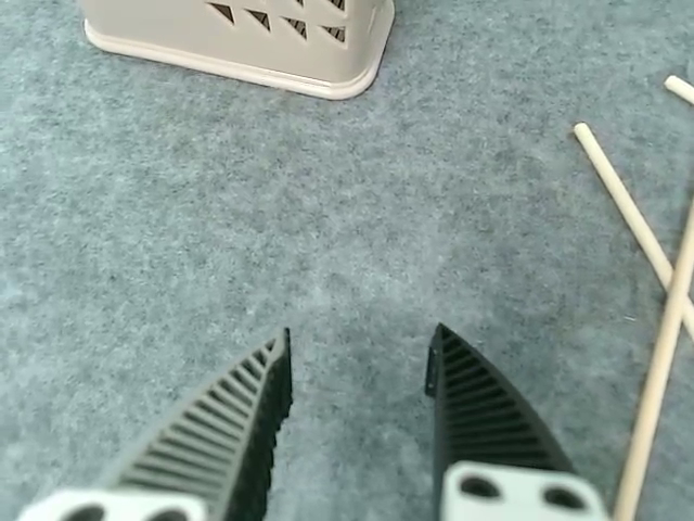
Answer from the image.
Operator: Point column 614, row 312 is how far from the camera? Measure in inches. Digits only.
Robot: 7.4
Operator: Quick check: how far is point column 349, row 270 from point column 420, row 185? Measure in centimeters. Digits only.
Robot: 5.0
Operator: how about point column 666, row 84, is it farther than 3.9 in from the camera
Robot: Yes.
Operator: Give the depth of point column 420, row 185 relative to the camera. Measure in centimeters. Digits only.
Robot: 21.1
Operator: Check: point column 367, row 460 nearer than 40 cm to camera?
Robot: Yes.
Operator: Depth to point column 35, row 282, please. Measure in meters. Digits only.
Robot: 0.198
